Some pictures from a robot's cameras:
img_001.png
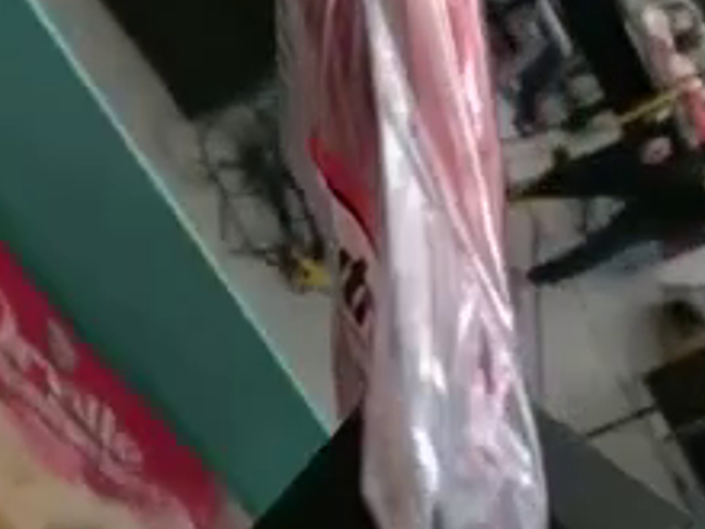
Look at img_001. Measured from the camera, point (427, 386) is 7 centimetres away.
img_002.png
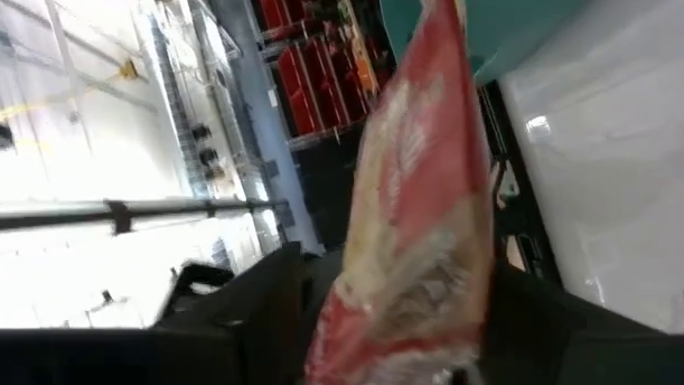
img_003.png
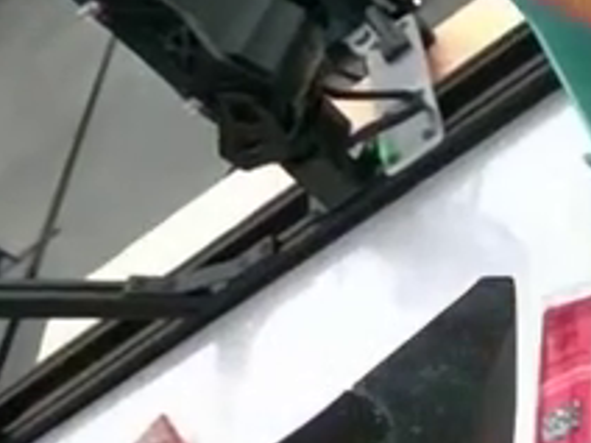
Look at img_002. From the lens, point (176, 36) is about 432 centimetres away.
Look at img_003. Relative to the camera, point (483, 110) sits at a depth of 59 centimetres.
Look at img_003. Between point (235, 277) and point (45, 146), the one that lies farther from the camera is point (45, 146).
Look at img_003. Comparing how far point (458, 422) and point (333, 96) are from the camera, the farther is point (333, 96).
